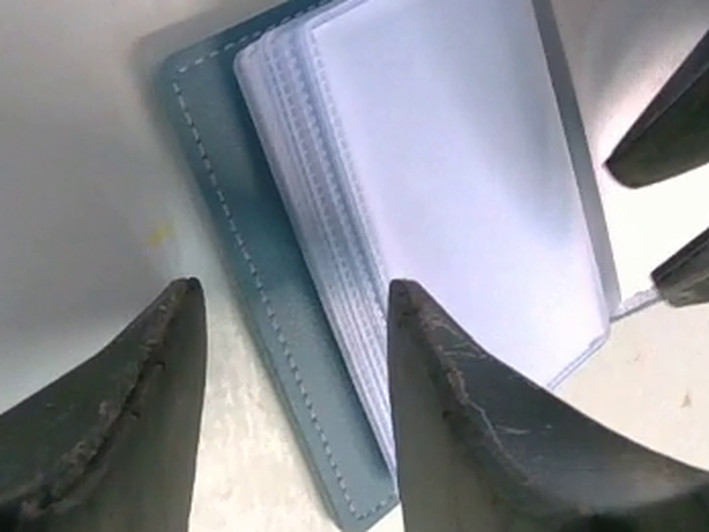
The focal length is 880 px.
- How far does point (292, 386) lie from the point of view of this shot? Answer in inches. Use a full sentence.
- The distance from the camera to point (292, 386) is 6.6 inches.
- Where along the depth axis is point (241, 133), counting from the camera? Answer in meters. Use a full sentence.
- Point (241, 133) sits 0.146 meters from the camera.
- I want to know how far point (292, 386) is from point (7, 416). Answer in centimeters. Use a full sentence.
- Point (7, 416) lies at a distance from point (292, 386) of about 8.3 centimeters.
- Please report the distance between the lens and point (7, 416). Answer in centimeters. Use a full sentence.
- Looking through the camera, point (7, 416) is about 8.8 centimeters away.
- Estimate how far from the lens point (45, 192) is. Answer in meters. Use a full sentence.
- In this image, the depth of point (45, 192) is roughly 0.137 meters.
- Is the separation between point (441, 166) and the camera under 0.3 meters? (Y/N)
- Y
